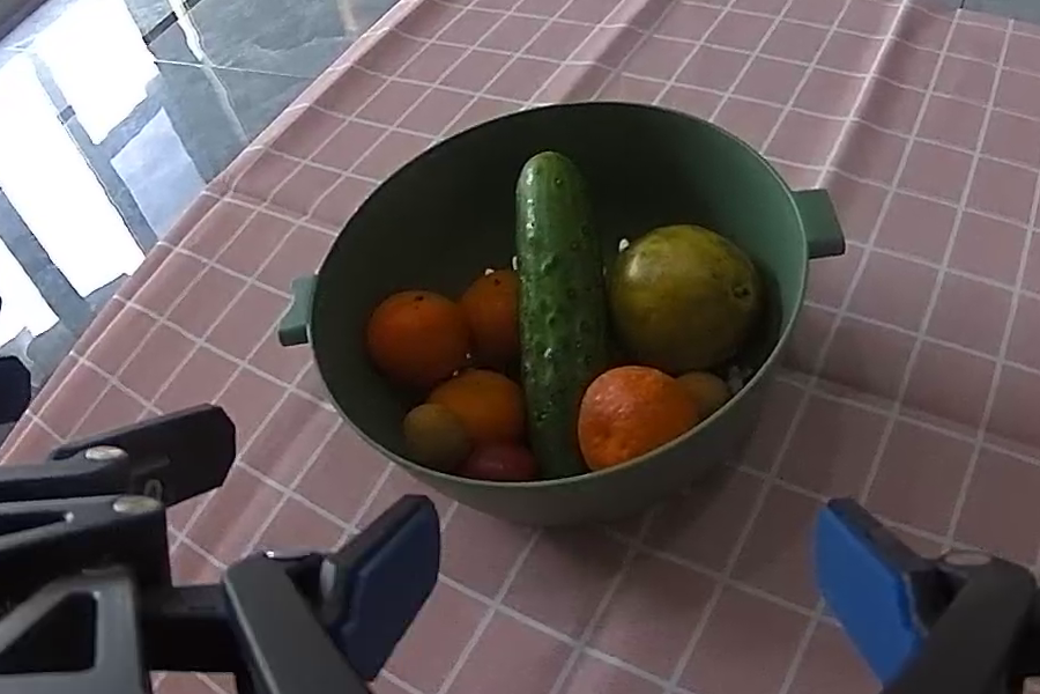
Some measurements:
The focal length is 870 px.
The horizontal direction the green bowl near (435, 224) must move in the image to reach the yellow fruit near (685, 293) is right.
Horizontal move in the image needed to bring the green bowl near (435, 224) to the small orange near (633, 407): right.
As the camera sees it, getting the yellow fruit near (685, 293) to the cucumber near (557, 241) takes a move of 52 mm left, 22 mm up and 11 mm forward.
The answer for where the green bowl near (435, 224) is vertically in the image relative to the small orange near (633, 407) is up.
